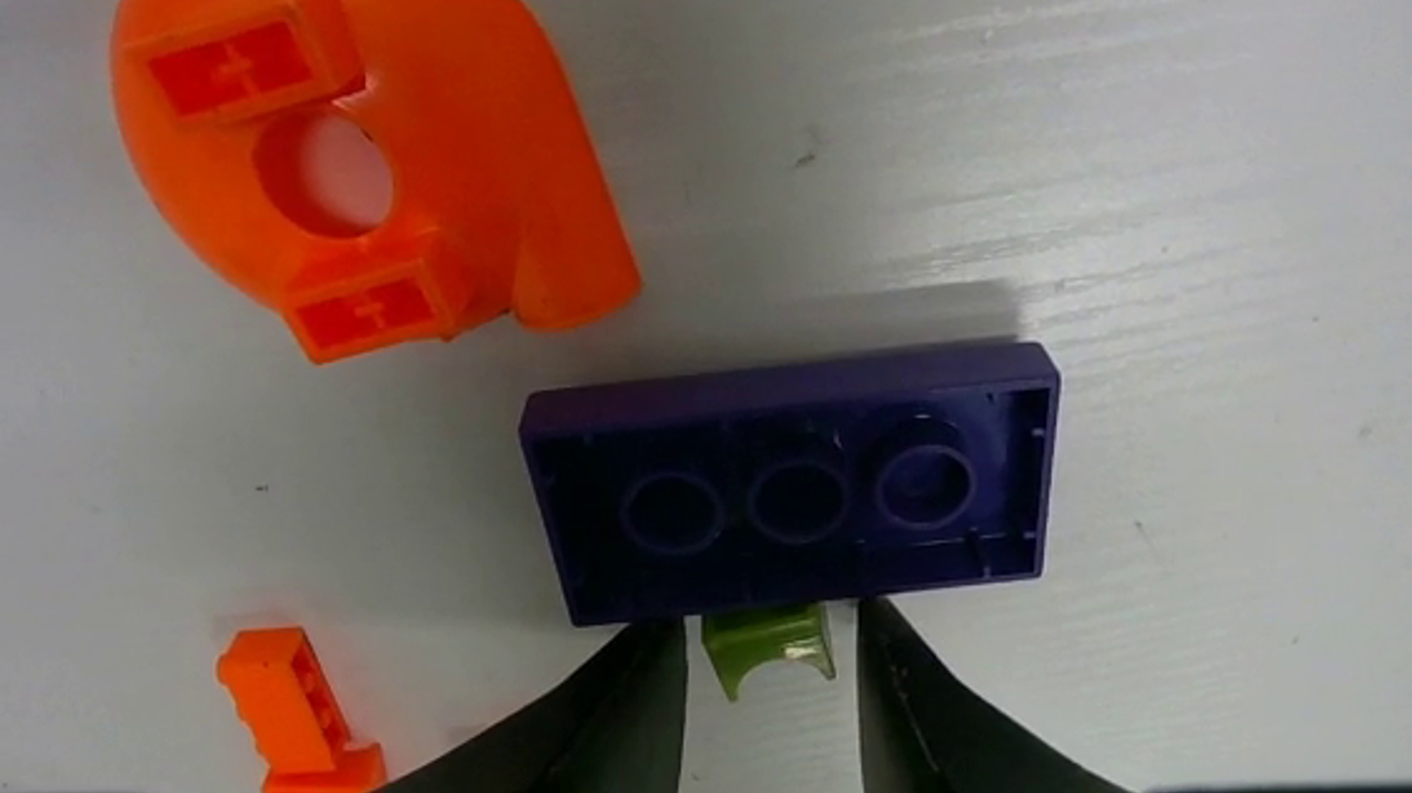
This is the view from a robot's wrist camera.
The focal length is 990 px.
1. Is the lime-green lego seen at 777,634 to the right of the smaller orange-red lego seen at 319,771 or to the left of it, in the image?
right
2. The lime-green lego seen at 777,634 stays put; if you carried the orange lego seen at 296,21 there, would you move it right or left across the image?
right
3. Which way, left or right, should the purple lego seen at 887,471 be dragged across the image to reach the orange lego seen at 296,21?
left
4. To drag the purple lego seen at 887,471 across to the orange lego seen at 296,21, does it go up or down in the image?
up
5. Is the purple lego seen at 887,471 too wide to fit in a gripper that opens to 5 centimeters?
no
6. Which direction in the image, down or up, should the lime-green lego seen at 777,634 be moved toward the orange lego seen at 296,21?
up
